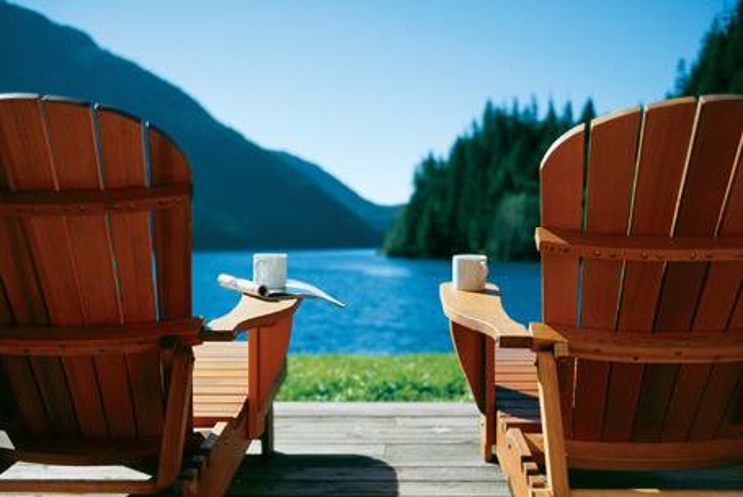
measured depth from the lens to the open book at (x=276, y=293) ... 69.3 in
